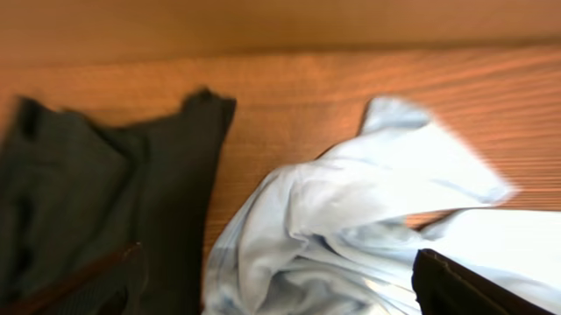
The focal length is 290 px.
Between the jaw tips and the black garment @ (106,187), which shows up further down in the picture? the jaw tips
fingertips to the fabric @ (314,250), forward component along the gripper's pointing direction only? 9.1 cm
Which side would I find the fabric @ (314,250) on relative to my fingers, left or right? right
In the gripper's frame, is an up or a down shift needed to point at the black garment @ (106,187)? down
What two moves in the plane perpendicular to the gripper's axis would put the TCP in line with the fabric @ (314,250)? 2.5 cm to the right and 8.5 cm down
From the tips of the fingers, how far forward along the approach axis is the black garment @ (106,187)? 12.3 cm
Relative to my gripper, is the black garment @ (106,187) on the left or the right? left
